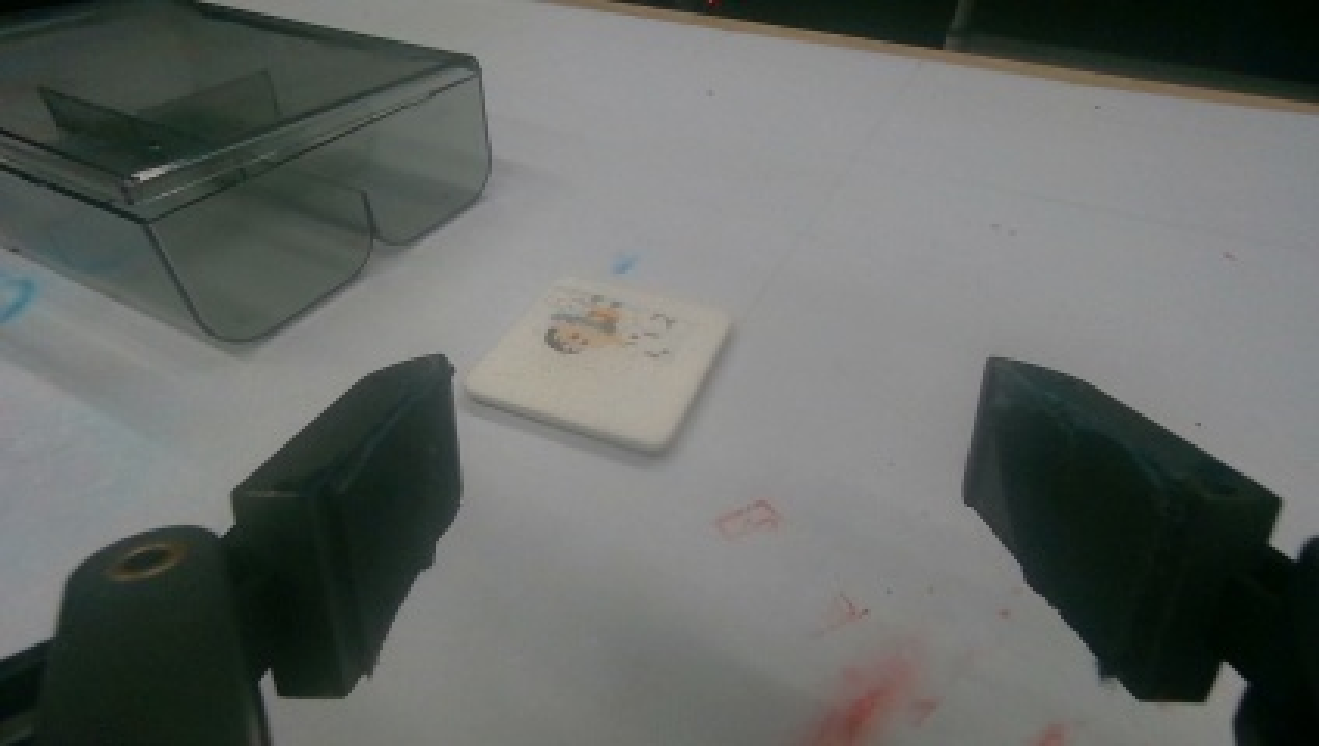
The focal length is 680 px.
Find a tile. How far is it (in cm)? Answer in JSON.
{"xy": [601, 362], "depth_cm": 18.4}
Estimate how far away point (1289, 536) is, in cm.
14.7
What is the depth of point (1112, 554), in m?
0.069
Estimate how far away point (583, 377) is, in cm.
17.9
